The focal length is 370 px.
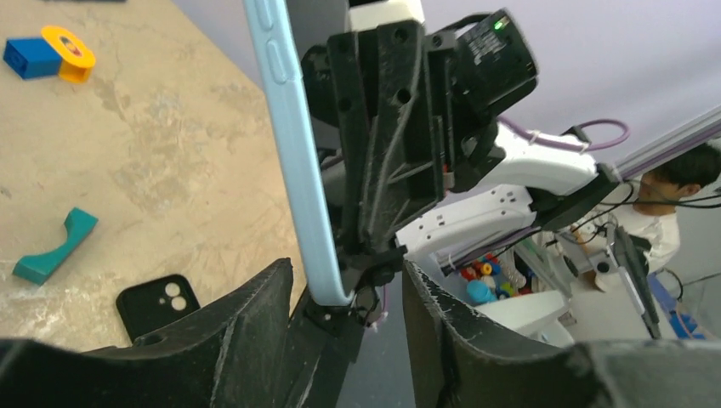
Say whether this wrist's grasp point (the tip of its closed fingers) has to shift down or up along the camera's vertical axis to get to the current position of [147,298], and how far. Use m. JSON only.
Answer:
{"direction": "down", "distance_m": 0.076}

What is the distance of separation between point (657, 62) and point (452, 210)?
436 millimetres

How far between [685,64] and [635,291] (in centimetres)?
37.8

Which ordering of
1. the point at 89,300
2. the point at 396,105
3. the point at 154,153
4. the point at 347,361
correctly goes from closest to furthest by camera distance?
the point at 396,105, the point at 89,300, the point at 154,153, the point at 347,361

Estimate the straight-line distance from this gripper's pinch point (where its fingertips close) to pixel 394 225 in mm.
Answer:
38

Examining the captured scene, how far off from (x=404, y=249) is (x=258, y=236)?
221 mm

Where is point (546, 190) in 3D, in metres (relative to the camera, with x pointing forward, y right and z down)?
(0.475, 0.235, -0.021)

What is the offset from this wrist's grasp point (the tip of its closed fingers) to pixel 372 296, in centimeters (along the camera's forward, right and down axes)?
(44.7, 1.9, 12.1)

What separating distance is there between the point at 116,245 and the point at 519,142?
1.491 feet

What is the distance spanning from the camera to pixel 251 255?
1.732 ft

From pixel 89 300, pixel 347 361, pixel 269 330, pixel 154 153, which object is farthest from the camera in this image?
pixel 347 361

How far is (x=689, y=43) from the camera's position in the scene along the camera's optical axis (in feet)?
1.878

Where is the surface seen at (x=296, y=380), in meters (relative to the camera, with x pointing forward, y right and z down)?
(0.472, -0.091, 0.225)

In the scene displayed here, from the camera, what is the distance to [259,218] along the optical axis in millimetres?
576

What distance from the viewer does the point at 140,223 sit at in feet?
1.435

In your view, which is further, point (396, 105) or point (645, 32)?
point (645, 32)

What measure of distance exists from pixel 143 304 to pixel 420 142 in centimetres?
35.9

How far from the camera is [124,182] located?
0.450 m

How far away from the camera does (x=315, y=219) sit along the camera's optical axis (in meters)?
0.118

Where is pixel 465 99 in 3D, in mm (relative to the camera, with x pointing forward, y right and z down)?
(276, 75, -81)

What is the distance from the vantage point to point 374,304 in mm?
597

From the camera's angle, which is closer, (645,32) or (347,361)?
(347,361)

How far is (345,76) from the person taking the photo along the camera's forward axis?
7.62 inches

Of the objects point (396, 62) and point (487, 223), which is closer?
point (396, 62)

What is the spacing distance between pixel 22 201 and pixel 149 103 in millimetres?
230

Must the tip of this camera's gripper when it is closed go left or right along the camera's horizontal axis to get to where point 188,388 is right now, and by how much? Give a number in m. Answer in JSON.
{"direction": "left", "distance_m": 0.021}

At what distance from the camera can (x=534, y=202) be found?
49.3 cm
